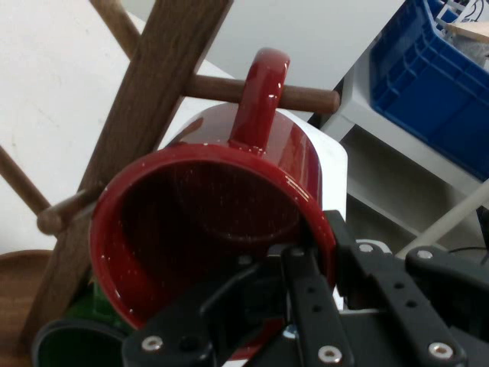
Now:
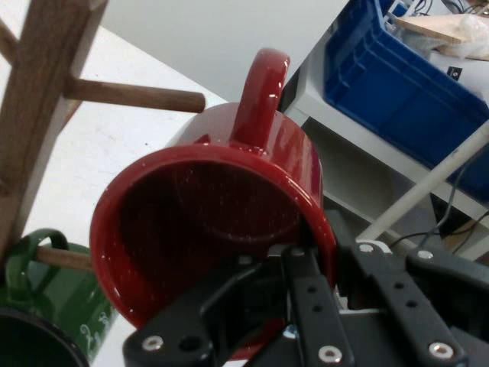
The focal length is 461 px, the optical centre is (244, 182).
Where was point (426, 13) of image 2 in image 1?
[476, 19]
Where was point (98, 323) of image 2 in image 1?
hidden
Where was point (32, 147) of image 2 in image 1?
[142, 148]
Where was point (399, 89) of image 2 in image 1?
[451, 97]
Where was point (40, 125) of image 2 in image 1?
[155, 124]
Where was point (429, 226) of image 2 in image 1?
[475, 240]
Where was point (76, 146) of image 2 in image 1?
hidden
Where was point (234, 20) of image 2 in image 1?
[282, 26]
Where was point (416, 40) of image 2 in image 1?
[470, 46]
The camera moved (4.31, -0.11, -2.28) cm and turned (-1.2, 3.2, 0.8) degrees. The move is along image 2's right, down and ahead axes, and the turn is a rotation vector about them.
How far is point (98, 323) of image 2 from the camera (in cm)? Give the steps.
In image 1: hidden, so can't triangulate
Depth by eye ≈ 27.6 cm
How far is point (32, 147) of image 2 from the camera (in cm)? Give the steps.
In image 1: (142, 148)
Lens distortion: small
Corrected for the turn = (142, 148) rotated by (1.2, -3.2, -0.8) degrees = (114, 139)
Shift in x = 114 - 32 = 82 px
Pixels from centre = 114 - 244 = -130 px
Depth = (focal length * move right - pixels from centre * move ahead) / shift = (461 * 4.31 - (-130) * (-2.28)) / 82 = (1986.91 - 296.4) / 82 = 1690.51 / 82 = 20.6 cm
